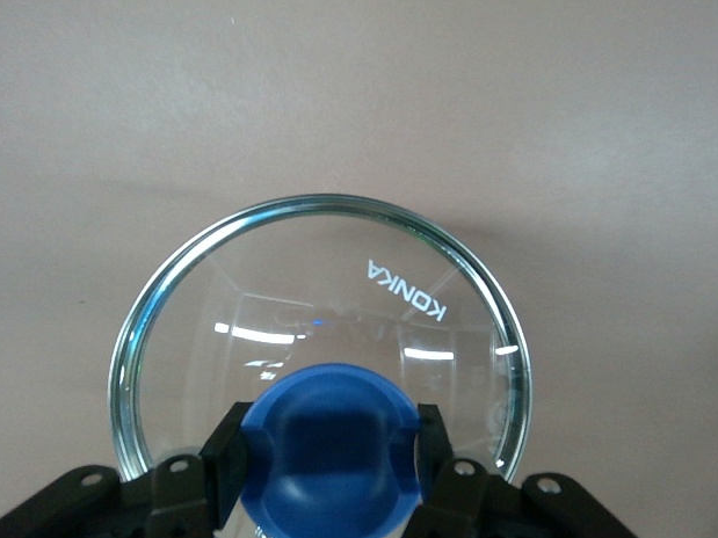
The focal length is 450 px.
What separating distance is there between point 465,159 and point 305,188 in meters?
0.132

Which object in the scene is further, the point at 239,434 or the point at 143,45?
the point at 143,45

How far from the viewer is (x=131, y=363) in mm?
177

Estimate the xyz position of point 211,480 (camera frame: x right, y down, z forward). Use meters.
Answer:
(-0.039, 0.057, 0.119)

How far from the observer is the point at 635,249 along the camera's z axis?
1.269ft

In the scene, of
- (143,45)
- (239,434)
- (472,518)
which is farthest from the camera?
(143,45)

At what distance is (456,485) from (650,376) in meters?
0.399

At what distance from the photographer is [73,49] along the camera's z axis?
13.25 inches

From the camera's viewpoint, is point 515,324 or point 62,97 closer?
point 515,324

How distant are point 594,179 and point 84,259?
429mm

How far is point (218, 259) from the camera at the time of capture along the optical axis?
34.8 cm

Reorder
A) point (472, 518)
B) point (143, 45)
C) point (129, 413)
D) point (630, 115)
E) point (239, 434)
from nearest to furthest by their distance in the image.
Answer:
point (472, 518)
point (239, 434)
point (129, 413)
point (143, 45)
point (630, 115)

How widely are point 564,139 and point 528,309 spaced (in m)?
0.146

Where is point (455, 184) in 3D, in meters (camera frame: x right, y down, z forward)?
(0.079, -0.069, 0.369)

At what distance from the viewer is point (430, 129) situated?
1.179 feet

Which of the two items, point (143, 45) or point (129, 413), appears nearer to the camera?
point (129, 413)

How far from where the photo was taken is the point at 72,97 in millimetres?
344

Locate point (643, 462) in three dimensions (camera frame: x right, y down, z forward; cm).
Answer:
(27.9, 19.0, 43.4)

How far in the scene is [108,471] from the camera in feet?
0.360

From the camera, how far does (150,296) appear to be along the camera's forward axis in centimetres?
17.6

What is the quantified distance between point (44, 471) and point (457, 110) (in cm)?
48.7

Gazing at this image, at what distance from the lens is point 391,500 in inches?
5.37

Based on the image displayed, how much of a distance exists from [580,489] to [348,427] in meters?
0.066
